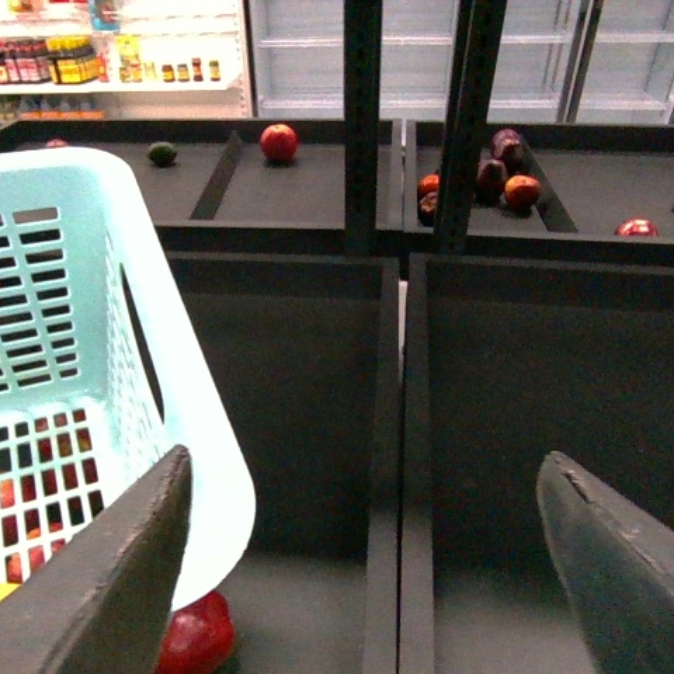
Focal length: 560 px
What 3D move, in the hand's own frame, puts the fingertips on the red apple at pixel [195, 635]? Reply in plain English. 10.3 centimeters to the left, 34.7 centimeters down and 18.7 centimeters forward to reach the red apple at pixel [195, 635].
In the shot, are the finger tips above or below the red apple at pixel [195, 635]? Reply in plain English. In the shot, the finger tips are above the red apple at pixel [195, 635].
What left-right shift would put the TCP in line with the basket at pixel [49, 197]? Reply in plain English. Something like 16.9 centimeters to the left.
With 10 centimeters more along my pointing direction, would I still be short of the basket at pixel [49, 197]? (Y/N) Y
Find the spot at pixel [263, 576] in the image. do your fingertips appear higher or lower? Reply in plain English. In the image, the fingertips appear higher than the spot at pixel [263, 576].
